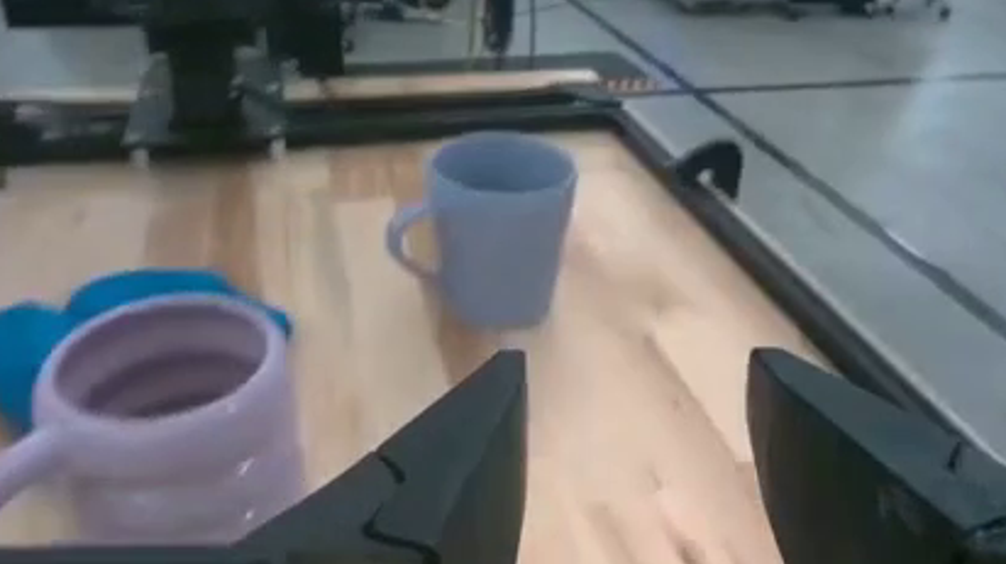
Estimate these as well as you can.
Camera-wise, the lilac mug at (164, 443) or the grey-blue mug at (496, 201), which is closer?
The lilac mug
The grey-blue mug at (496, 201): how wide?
9.5 centimeters
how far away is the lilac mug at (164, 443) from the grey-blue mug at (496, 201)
21.6 centimeters
